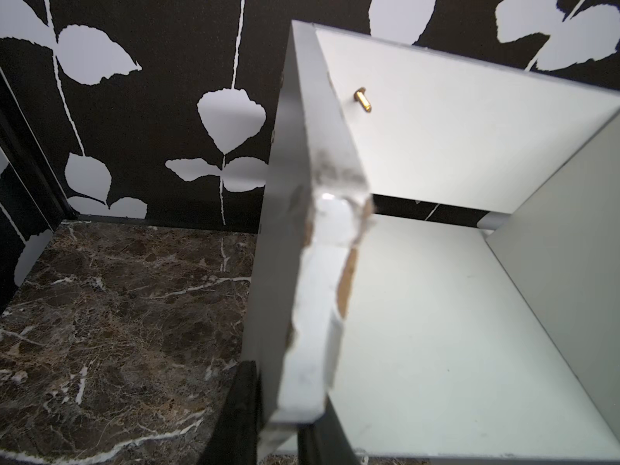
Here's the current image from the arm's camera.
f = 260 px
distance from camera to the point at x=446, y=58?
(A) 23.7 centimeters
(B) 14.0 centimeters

B

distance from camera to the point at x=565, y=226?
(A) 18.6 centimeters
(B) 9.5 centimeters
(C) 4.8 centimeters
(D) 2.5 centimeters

A

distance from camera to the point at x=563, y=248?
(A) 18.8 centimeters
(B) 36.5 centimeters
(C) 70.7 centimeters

A

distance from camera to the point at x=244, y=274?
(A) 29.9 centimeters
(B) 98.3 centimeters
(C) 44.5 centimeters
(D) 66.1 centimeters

C

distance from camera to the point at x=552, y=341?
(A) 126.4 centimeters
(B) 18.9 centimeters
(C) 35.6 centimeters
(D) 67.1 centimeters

B

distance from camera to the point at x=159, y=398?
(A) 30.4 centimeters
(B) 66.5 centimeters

A

